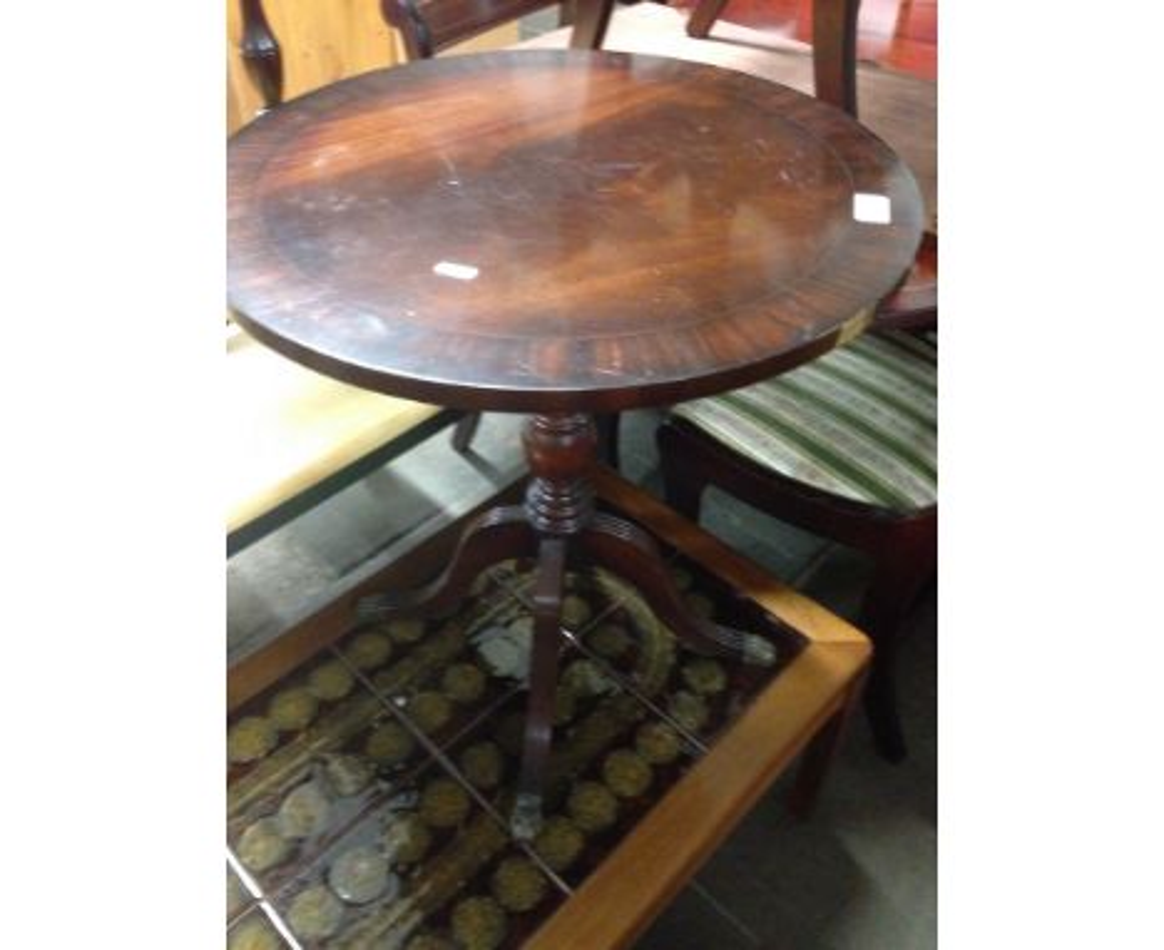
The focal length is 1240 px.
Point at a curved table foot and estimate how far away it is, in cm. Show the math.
Pixel: (540, 685)
Edge pixels: (526, 839), (555, 538)
Span in pixels = sqrt((555 - 526)^2 + (839 - 538)^2) = 302 px
True span ≈ 24.8 cm
Depth = focal length * true span / span in pixels = 1240 * 24.8 / 302 = 101.8 cm
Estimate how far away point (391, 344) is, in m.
0.747
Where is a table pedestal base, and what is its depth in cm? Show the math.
Pixel: (558, 548)
Edge pixels: (538, 826), (553, 419)
Span in pixels = sqrt((553 - 538)^2 + (826 - 419)^2) = 407 px
True span ≈ 34.5 cm
Depth = focal length * true span / span in pixels = 1240 * 34.5 / 407 = 105.1 cm
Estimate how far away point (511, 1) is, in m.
1.302
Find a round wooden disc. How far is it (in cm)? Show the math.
Pixel: (563, 230)
Edge pixels: (230, 235), (921, 225)
Span in pixels = sqrt((921 - 230)^2 + (235 - 225)^2) = 691 px
True span ≈ 46.8 cm
Depth = focal length * true span / span in pixels = 1240 * 46.8 / 691 = 84.0 cm
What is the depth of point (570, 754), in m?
1.014
